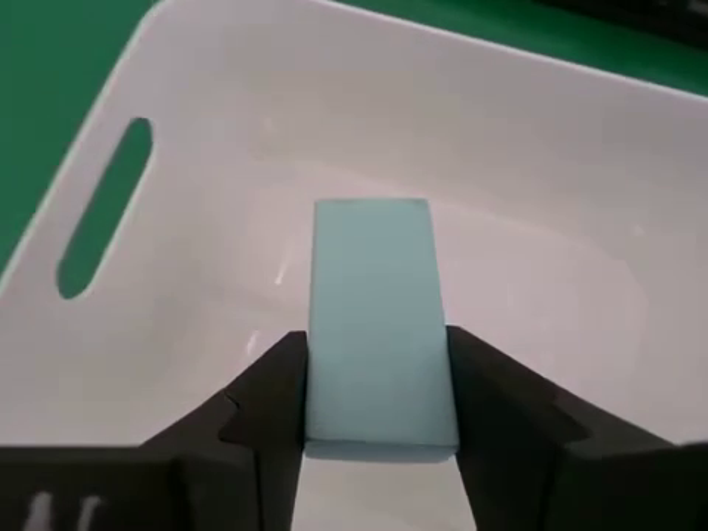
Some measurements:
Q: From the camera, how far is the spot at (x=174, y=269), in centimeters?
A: 17.7
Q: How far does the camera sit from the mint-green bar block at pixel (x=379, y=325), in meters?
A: 0.098
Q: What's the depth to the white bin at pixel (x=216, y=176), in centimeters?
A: 18.8
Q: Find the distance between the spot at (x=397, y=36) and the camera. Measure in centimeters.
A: 12.7
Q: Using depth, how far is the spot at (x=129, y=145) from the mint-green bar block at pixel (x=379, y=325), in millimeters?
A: 159
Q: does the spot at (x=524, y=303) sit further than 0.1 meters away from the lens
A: Yes
